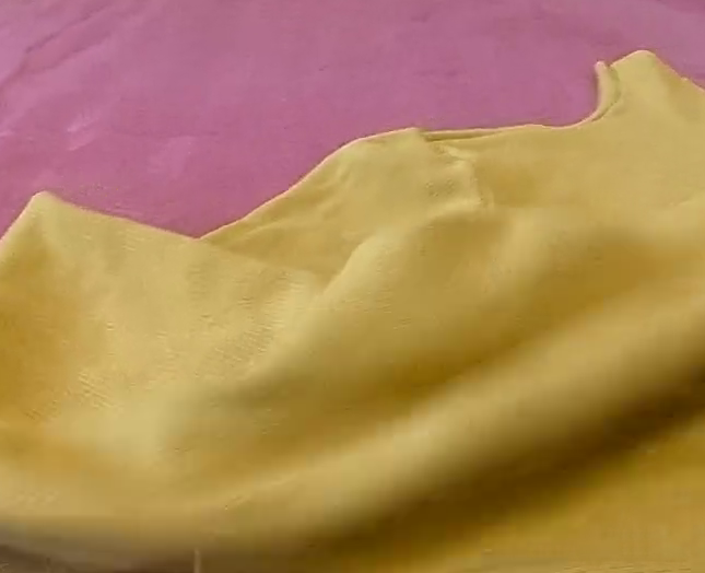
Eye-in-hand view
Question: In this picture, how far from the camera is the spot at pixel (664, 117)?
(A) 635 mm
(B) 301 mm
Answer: B

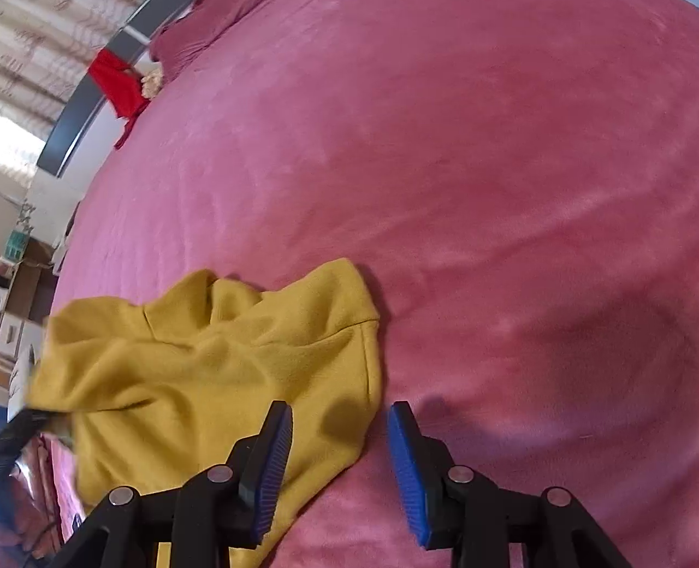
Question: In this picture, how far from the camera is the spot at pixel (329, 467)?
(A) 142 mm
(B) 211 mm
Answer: A

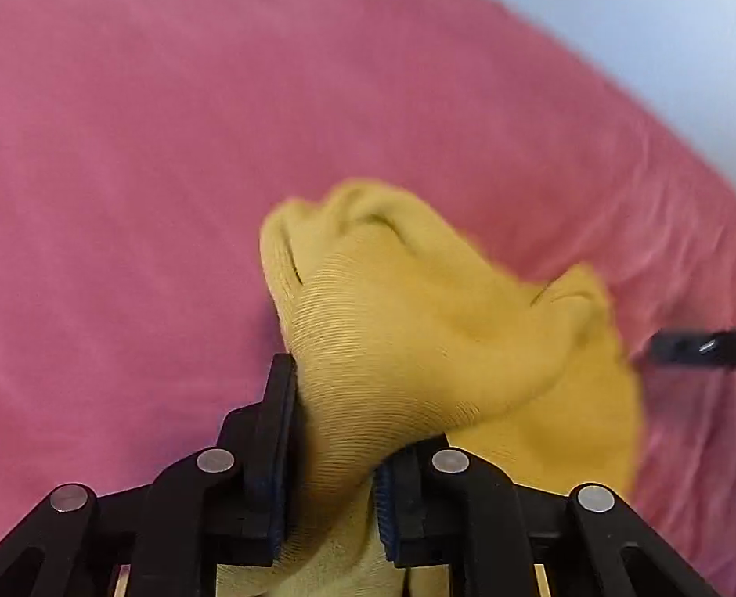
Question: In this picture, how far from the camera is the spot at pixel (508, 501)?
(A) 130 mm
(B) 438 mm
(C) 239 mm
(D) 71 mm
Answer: D

